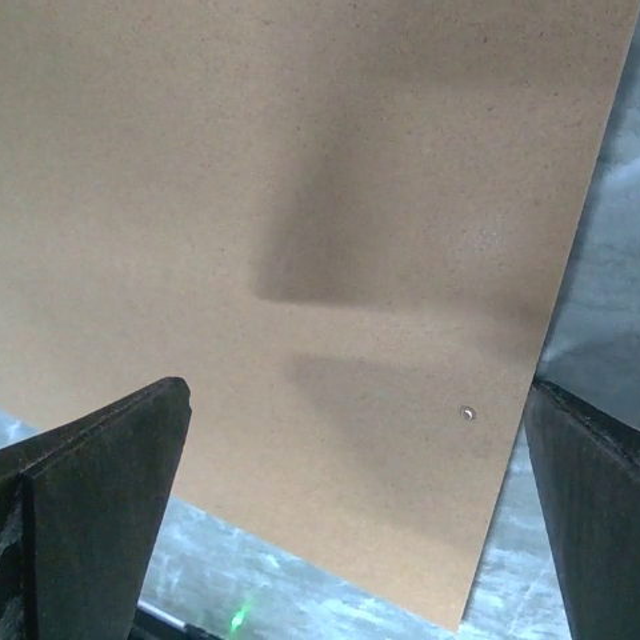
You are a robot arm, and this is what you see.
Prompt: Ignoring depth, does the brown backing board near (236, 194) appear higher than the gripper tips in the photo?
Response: yes

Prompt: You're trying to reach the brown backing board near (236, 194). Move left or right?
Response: left

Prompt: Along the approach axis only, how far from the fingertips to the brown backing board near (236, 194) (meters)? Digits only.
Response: 0.047

